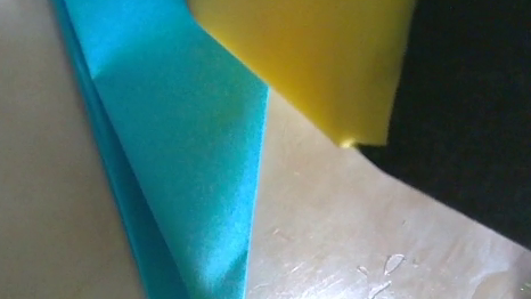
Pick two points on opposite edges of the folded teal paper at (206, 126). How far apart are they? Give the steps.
Physical span ~ 3.0 cm
Edge pixels: (102, 160), (267, 107)
Apparent span = sqrt((267 - 102)**2 + (160 - 107)**2) = 173 px
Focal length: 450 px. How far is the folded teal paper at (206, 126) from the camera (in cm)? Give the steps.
Distance = focal length * physical span / apparent span = 450 * 3.0 / 173 = 7.8 cm
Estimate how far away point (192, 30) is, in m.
0.068
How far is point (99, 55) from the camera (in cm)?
6.1
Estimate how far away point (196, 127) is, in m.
0.075
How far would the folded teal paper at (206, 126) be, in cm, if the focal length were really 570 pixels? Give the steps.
Distance = focal length * physical span / apparent span = 570 * 3.0 / 173 = 9.9 cm
